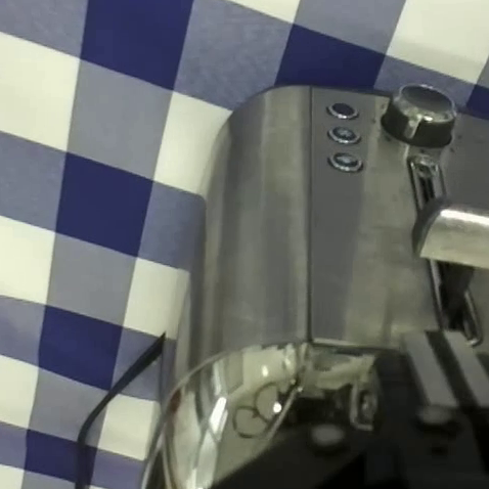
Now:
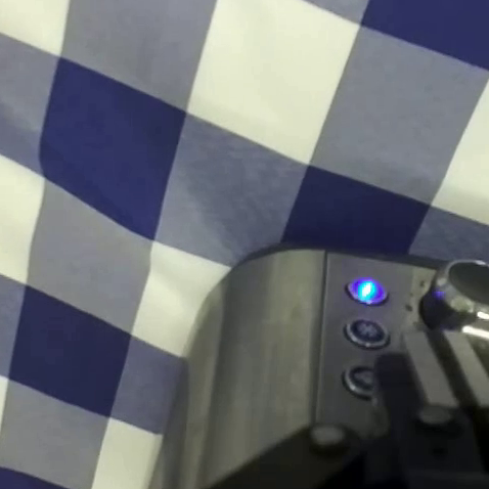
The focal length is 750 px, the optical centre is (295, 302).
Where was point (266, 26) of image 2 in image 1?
out of view
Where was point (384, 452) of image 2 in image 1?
on the gripper
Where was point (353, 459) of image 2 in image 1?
on the gripper
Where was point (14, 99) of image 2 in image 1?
out of view
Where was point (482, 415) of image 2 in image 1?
on the gripper
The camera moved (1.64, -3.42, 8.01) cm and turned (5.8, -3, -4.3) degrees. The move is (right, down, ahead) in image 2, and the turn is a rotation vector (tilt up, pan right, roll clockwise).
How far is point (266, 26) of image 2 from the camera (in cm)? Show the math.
Match in image 1: out of view, so can't triangulate
Depth by eye ≈ 22.3 cm
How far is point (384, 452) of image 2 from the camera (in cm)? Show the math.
Match in image 1: it moves with the camera, so can't triangulate
Depth by eye ≈ 12.7 cm
